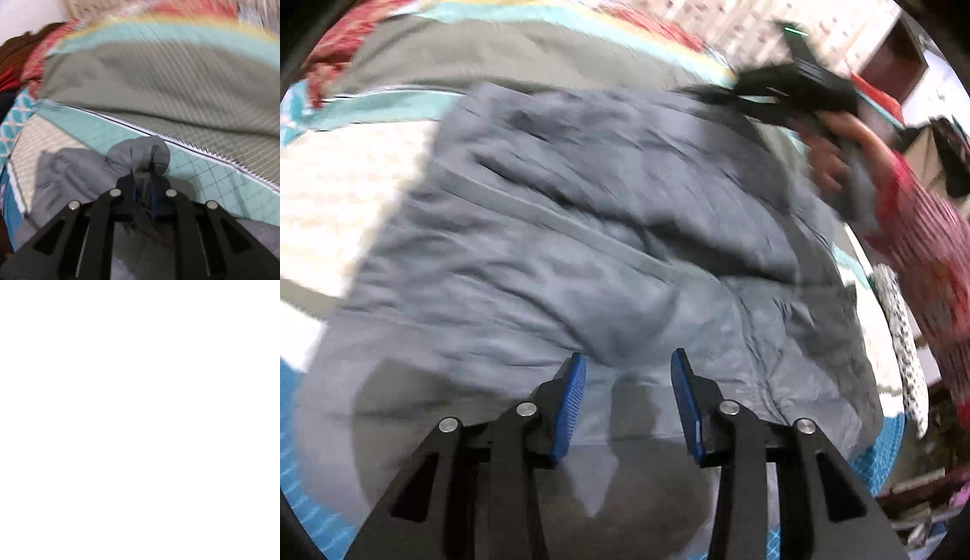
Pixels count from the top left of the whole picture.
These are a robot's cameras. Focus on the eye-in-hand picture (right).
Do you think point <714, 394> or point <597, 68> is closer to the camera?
Point <714, 394>
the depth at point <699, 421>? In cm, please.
Roughly 7.3 centimetres
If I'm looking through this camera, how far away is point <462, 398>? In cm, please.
Roughly 11.4 centimetres
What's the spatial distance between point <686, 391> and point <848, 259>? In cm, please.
Roughly 62.6 centimetres
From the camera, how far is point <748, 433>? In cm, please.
Roughly 6.3 centimetres
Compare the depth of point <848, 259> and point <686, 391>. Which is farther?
Point <848, 259>
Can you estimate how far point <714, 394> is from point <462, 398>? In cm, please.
Roughly 12.3 centimetres
